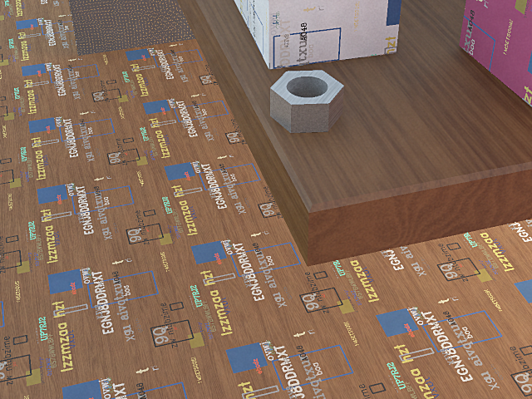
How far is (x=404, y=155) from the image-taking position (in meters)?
0.312

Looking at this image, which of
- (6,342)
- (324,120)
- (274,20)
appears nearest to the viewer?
(324,120)

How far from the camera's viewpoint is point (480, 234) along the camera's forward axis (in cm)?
165.6

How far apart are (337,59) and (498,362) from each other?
1.146m

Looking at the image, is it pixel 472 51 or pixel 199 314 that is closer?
pixel 472 51

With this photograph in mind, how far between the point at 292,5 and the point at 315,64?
3.2 centimetres

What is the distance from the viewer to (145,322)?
1.476 m

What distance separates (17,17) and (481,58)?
2.287m

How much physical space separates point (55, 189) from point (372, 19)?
4.958ft

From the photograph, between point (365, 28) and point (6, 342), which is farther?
point (6, 342)

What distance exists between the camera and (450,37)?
1.266ft

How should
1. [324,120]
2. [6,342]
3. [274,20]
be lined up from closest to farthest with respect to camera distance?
[324,120], [274,20], [6,342]

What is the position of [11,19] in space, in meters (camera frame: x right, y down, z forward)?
(-0.759, -0.536, 2.428)

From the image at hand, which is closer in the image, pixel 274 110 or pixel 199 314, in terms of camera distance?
pixel 274 110

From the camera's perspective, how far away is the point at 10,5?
2.503 m

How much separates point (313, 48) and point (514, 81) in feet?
0.287

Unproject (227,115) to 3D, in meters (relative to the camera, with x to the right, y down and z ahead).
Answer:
(-0.095, -0.208, 2.011)

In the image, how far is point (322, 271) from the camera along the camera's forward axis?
1576 mm

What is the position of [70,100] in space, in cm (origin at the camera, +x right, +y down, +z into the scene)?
(-49.7, -25.0, 206.8)

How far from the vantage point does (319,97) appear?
1.047 feet

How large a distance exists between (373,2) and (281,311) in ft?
3.860

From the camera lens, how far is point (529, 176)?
310mm

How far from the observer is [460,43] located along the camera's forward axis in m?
0.376
